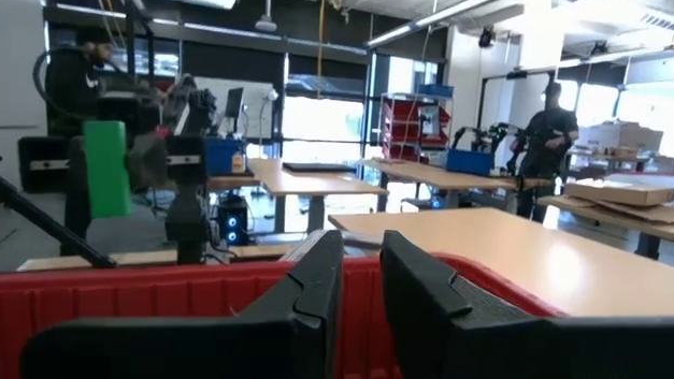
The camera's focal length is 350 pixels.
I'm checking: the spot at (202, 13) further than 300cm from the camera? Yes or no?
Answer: yes
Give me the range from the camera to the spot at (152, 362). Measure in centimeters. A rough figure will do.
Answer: 4cm
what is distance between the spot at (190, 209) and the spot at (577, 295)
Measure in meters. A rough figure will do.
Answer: 0.80m
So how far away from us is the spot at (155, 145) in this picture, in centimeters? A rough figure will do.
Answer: 39cm
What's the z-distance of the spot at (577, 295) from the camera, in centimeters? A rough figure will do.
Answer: 70cm
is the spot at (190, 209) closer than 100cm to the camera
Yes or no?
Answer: yes
